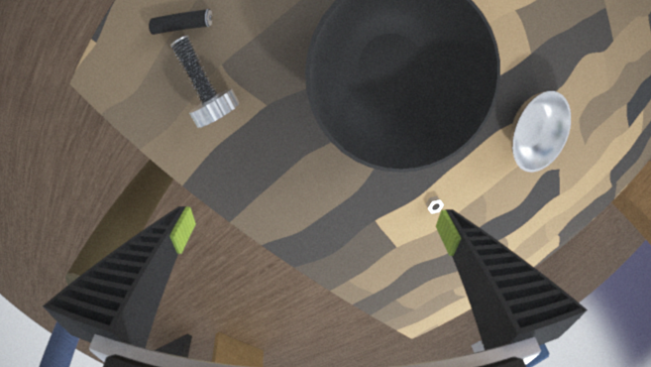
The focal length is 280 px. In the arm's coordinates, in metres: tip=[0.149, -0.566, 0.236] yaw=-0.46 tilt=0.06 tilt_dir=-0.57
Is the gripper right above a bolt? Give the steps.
Bolt: pixel (203, 86)
Going straight down, the gripper lands at: (306, 108)
Error right in the picture ≈ -0.077 m
Error up in the picture ≈ 0.028 m
Picture right, in the arm's axes = (cos(yaw), sin(yaw)) = (cos(-0.46), sin(-0.46)) = (0.896, -0.444)
Picture up, in the arm's axes = (-sin(yaw), cos(yaw)) = (0.444, 0.896)
Move = error right × picture right + error up × picture up = -0.077 × (0.896, -0.444) + 0.028 × (0.444, 0.896) = (-0.057, 0.059) m
New position = tip + move = (0.149, -0.566) + (-0.057, 0.059) = (0.092, -0.507) m
Distance to move = √((-0.057)² + 0.059²) = 0.082 m
Lined up (within 0.02 m)? 0.082 ≥ 0.02, so no
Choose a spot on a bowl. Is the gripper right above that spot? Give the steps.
Bowl: pixel (402, 71)
Going straight down, the gripper lands at: (306, 108)
Error right in the picture ≈ 0.078 m
Error up in the picture ≈ 0.035 m
Picture right, in the arm's axes = (cos(yaw), sin(yaw)) = (cos(-0.46), sin(-0.46)) = (0.896, -0.444)
Picture up, in the arm's axes = (-sin(yaw), cos(yaw)) = (0.444, 0.896)
Move = error right × picture right + error up × picture up = 0.078 × (0.896, -0.444) + 0.035 × (0.444, 0.896) = (0.085, -0.003) m
New position = tip + move = (0.149, -0.566) + (0.085, -0.003) = (0.234, -0.569) m
Distance to move = √(0.085² + (-0.003)²) = 0.085 m
Lined up (within 0.02 m)? 0.085 ≥ 0.02, so no
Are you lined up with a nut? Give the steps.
Nut: pixel (436, 205)
Going straight down, the gripper lands at: (306, 108)
Error right in the picture ≈ 0.145 m
Error up in the picture ≈ -0.106 m
Picture right, in the arm's axes = (cos(yaw), sin(yaw)) = (cos(-0.46), sin(-0.46)) = (0.896, -0.444)
Picture up, in the arm's axes = (-sin(yaw), cos(yaw)) = (0.444, 0.896)
Move = error right × picture right + error up × picture up = 0.145 × (0.896, -0.444) + (-0.106) × (0.444, 0.896) = (0.083, -0.159) m
New position = tip + move = (0.149, -0.566) + (0.083, -0.159) = (0.232, -0.725) m
Distance to move = √(0.083² + (-0.159)²) = 0.179 m
Lined up (within 0.02 m)? 0.179 ≥ 0.02, so no
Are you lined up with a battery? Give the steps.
Battery: pixel (180, 21)
Going straight down, the gripper lands at: (306, 108)
Error right in the picture ≈ -0.095 m
Error up in the picture ≈ 0.080 m
Picture right, in the arm's axes = (cos(yaw), sin(yaw)) = (cos(-0.46), sin(-0.46)) = (0.896, -0.444)
Picture up, in the arm's axes = (-sin(yaw), cos(yaw)) = (0.444, 0.896)
Move = error right × picture right + error up × picture up = -0.095 × (0.896, -0.444) + 0.080 × (0.444, 0.896) = (-0.050, 0.114) m
New position = tip + move = (0.149, -0.566) + (-0.050, 0.114) = (0.099, -0.452) m
Distance to move = √((-0.050)² + 0.114²) = 0.124 m
Lined up (within 0.02 m)? 0.124 ≥ 0.02, so no
